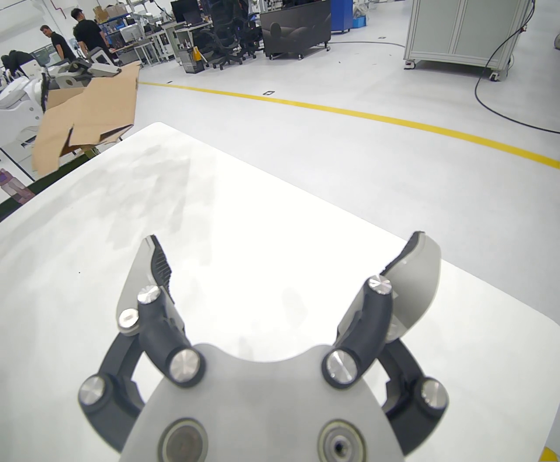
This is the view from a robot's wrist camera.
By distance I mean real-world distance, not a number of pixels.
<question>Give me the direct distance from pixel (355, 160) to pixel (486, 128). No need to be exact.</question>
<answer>104 centimetres</answer>
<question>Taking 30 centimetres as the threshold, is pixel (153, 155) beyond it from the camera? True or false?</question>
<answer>true</answer>
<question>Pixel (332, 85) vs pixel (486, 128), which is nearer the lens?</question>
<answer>pixel (486, 128)</answer>
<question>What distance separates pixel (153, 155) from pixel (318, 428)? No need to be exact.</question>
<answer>65 centimetres</answer>
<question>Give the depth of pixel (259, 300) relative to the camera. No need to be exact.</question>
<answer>25 centimetres</answer>
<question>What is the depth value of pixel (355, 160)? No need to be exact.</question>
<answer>139 centimetres</answer>
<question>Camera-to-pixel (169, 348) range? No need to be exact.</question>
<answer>6 centimetres</answer>
